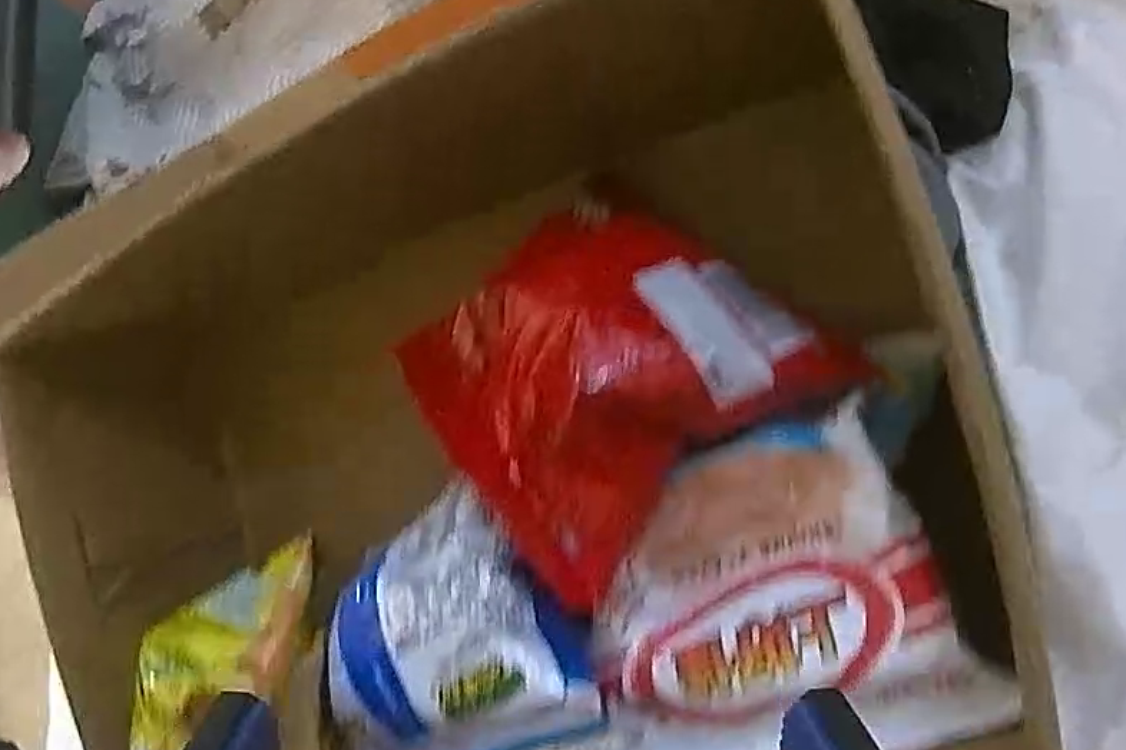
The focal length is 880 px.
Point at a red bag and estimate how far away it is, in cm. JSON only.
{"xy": [616, 349], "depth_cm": 19.6}
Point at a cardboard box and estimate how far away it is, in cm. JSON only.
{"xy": [194, 375], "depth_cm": 34.3}
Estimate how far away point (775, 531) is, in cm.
20.4
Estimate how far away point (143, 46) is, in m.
0.634
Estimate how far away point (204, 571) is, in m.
0.327
